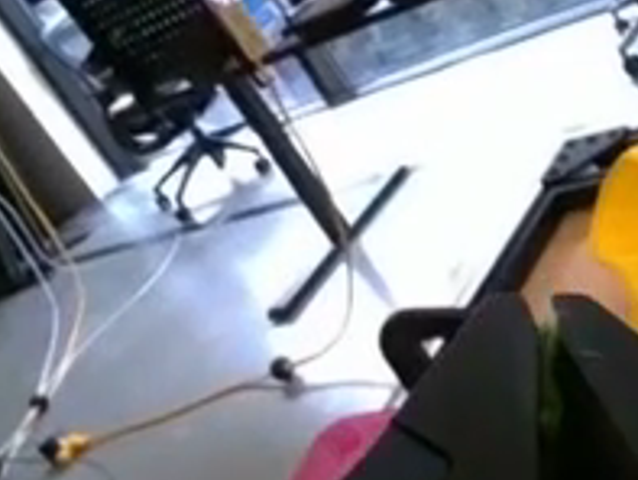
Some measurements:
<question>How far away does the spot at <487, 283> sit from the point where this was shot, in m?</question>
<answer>0.749 metres</answer>
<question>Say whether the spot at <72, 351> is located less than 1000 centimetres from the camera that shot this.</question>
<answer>Yes</answer>
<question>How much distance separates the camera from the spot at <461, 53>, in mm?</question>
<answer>4138 millimetres</answer>
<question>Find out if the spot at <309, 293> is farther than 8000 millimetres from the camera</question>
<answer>No</answer>
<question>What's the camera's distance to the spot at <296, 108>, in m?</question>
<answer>4.766 metres</answer>
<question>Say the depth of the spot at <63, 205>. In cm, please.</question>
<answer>543.8 centimetres</answer>
